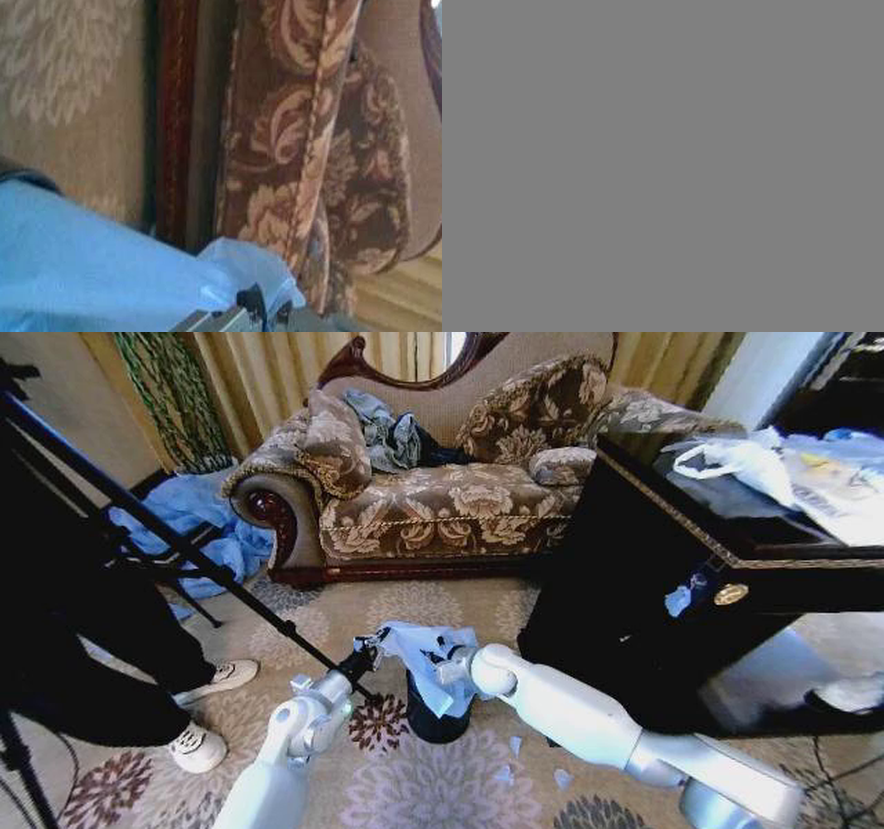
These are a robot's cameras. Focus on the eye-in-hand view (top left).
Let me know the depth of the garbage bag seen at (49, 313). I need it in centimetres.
Roughly 23.2 cm.

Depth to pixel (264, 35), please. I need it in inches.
Somewhere near 28.8 in.

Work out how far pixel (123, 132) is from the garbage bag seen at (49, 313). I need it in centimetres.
About 78.1 cm.

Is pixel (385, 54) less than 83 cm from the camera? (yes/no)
no

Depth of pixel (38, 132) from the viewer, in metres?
Maybe 0.722 m.

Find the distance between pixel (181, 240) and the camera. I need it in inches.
43.6 in from the camera.

